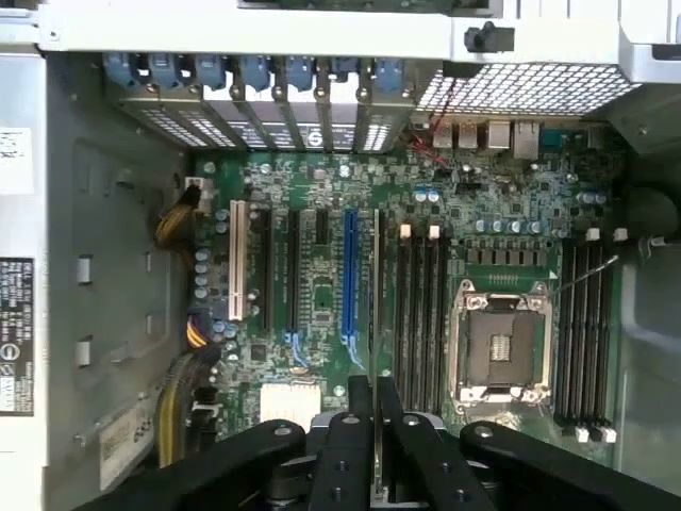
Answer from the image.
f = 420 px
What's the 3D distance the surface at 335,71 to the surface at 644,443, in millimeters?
319
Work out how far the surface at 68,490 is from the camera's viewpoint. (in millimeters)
186
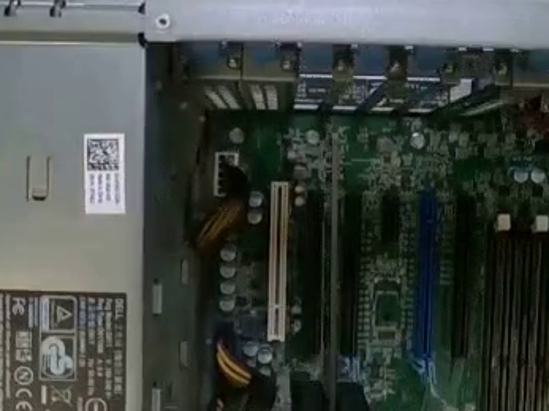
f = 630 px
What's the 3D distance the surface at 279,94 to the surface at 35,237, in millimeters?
123
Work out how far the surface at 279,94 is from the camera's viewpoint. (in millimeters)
274
